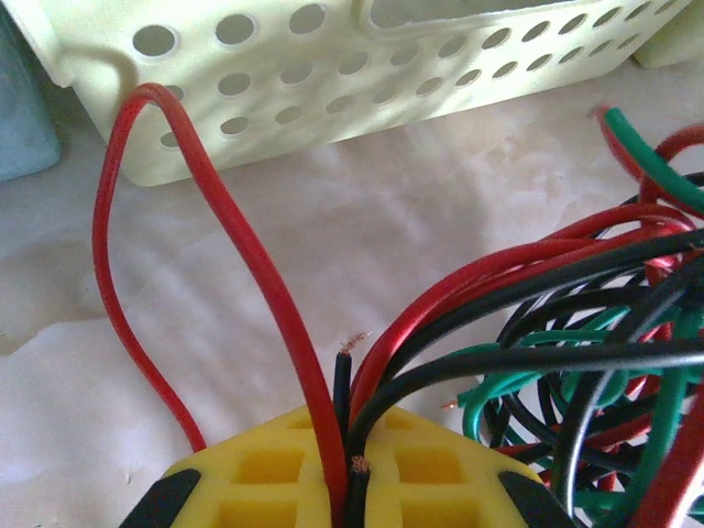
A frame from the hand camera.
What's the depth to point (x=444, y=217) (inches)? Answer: 5.7 in.
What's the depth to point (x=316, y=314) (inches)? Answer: 4.9 in.
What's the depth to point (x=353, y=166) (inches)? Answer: 5.6 in.
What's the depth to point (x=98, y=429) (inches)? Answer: 4.1 in.
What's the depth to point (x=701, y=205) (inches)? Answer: 2.8 in.
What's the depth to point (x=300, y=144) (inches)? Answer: 5.2 in.
